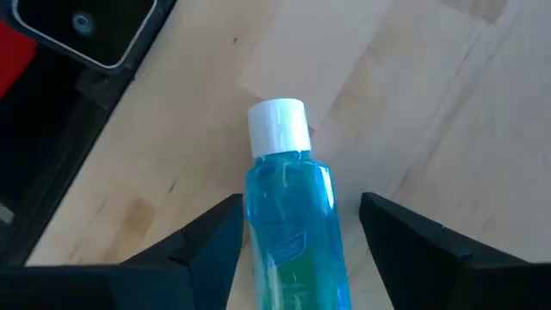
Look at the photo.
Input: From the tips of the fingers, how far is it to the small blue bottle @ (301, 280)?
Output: 3.5 cm
